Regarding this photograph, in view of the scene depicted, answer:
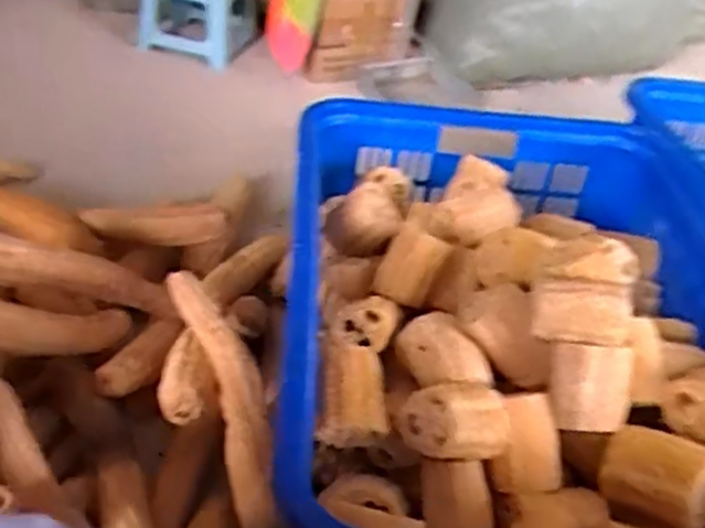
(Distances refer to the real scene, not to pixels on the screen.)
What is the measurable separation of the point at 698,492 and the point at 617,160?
0.618 m

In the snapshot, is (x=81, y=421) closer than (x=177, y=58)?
Yes

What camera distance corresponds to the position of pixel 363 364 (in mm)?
798

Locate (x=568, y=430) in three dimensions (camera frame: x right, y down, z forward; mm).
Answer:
(226, 175, 812)

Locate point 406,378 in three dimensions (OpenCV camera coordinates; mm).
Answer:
(63, 135, 896)

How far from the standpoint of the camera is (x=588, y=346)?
0.788m

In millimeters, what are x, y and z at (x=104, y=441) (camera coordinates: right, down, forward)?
(-341, 245, 1016)

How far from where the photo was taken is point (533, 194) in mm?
1286

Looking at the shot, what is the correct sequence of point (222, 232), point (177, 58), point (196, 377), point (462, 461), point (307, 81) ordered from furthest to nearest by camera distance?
point (177, 58) > point (307, 81) > point (222, 232) > point (196, 377) > point (462, 461)

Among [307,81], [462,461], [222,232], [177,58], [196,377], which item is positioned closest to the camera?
[462,461]

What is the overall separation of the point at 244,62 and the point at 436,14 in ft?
2.038

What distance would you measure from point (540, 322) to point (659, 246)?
410mm

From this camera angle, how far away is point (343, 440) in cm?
78.6

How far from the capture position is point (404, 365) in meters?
0.857

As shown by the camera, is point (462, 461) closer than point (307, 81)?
Yes

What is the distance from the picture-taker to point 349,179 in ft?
4.281

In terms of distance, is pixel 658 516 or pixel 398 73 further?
pixel 398 73

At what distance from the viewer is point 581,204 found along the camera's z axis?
1304 mm

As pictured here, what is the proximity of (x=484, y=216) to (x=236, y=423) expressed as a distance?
41.5 centimetres

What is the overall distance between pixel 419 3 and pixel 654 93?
3.392ft

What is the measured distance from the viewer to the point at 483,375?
817mm

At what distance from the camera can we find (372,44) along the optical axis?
7.392 ft

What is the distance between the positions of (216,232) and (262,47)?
1169 millimetres
